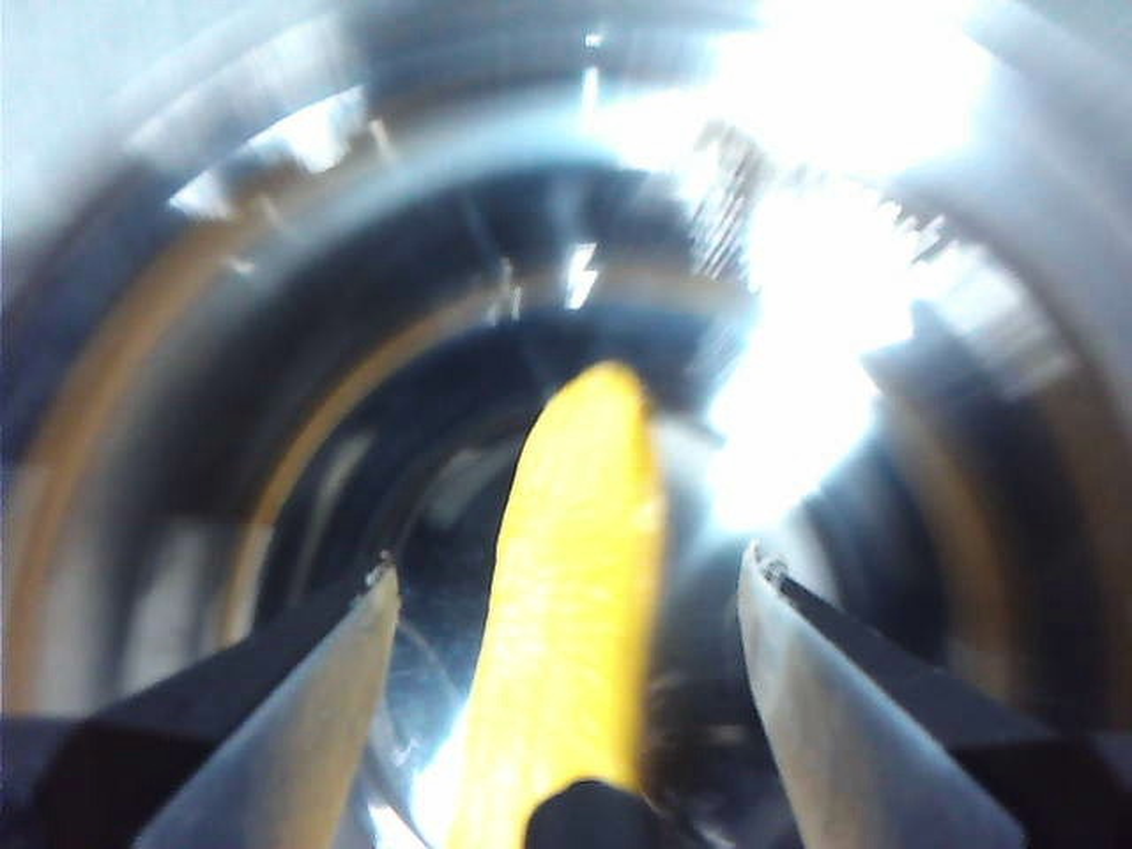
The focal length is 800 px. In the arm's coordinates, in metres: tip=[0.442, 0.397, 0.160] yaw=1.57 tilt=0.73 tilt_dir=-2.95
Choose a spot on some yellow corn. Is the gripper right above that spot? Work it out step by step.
Yellow corn: at (575, 584)
Spot straight below the gripper: (618, 638)
Offset right in the picture ≈ -0.009 m
Offset up in the picture ≈ 0.011 m
Picture right, in the arm's axes = (cos(yaw), sin(yaw)) = (cos(1.57), sin(1.57)) = (0.001, 1.000)
Picture up, in the arm's axes = (-sin(yaw), cos(yaw)) = (-1.000, 0.001)
Move = offset right · picture right + offset up · picture up = -0.009 · (0.001, 1.000) + 0.011 · (-1.000, 0.001) = (-0.011, -0.009) m
New position = tip + move = (0.442, 0.397) + (-0.011, -0.009) = (0.431, 0.388) m
Length of the move = √((-0.011)² + (-0.009)²) = 0.014 m
Lined up (within 0.02 m)? 0.014 < 0.02, so yes
